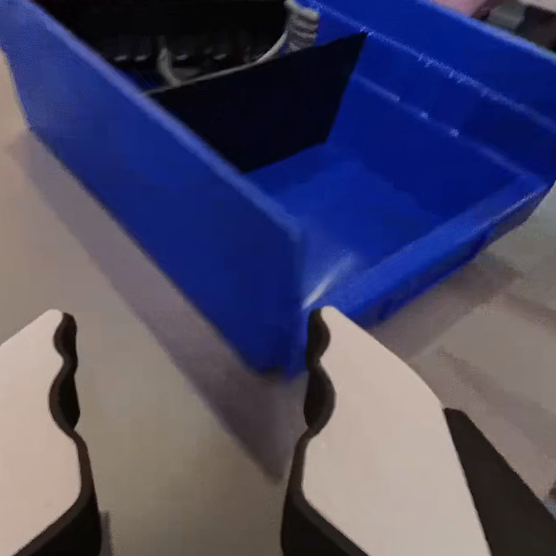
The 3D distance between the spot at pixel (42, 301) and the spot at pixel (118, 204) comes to 72 mm.
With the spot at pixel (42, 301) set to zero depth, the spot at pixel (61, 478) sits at -166 mm.
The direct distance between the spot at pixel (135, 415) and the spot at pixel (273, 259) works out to 98 mm.
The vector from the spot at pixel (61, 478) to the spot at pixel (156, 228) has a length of 186 mm.
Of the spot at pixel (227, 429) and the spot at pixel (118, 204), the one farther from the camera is the spot at pixel (118, 204).
